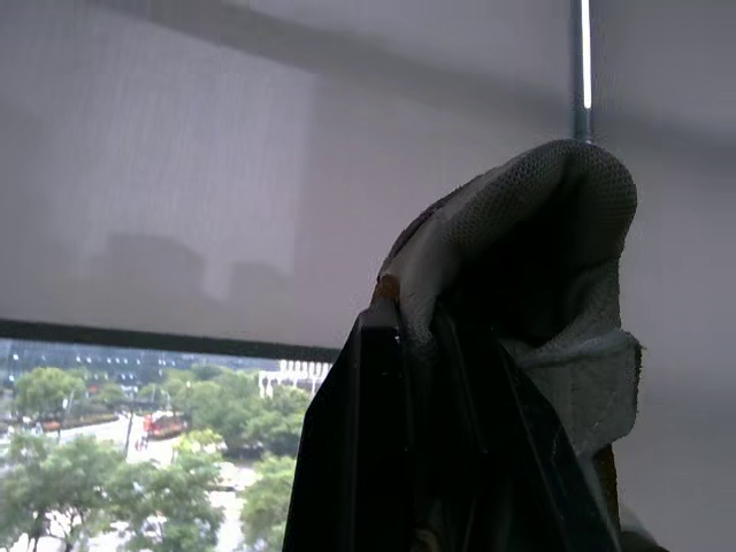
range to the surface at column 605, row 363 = 0.09 metres
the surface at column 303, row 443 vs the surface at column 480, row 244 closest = the surface at column 303, row 443
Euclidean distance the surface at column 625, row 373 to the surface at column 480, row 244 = 0.04 metres
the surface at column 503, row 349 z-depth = 0.08 metres
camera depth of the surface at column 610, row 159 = 0.08 metres
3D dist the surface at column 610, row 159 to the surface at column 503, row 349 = 0.04 metres
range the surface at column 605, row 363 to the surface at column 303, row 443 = 0.06 metres
